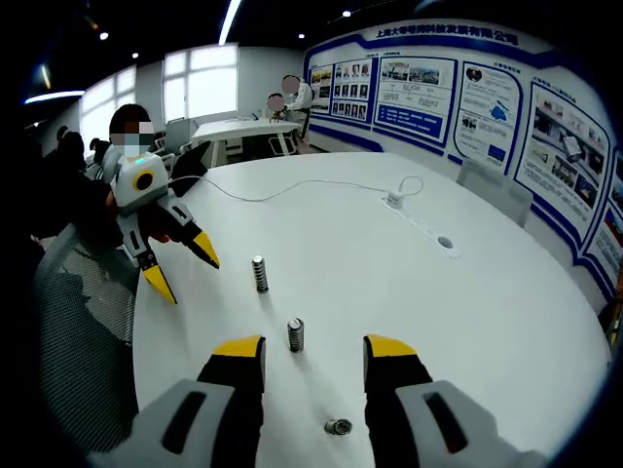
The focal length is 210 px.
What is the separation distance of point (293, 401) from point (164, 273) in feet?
0.926

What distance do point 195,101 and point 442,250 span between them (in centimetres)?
481.1

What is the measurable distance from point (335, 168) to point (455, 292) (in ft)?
1.959

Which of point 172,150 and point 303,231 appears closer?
point 303,231

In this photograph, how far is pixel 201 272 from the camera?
11.37 inches

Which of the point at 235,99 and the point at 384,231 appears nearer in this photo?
the point at 384,231

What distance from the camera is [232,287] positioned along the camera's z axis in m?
0.274

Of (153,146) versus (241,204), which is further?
(153,146)

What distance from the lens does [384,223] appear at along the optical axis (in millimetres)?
437

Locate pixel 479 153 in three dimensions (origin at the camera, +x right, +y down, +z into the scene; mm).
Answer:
(1572, -828, 1364)

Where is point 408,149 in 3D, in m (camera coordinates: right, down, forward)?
(1.150, -1.117, 2.179)

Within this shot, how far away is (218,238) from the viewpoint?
0.362 metres

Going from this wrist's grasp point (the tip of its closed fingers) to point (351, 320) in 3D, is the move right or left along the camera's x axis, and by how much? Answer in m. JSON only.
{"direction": "right", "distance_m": 0.043}

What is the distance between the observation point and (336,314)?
252mm

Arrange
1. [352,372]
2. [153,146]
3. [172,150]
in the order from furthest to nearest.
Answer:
[153,146] > [172,150] > [352,372]

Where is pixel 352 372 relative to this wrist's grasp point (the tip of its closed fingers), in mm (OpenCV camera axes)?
(37, 84, 63)

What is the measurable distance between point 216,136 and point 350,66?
98.24 inches

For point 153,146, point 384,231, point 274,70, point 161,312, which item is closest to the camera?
point 161,312

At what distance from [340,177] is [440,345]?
1.837ft

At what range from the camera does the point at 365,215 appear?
1.502 feet

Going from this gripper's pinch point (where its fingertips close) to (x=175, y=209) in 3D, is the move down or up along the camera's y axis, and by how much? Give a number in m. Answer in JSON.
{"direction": "up", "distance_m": 0.102}

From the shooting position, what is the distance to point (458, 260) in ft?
1.143

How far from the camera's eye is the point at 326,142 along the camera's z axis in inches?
149.20

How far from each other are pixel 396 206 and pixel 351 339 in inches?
14.58

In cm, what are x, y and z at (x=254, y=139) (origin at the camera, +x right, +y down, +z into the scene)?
(-79.7, -130.9, 237.8)

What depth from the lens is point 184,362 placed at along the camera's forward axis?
0.172 meters

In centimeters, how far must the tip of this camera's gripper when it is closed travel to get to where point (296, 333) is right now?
6.6
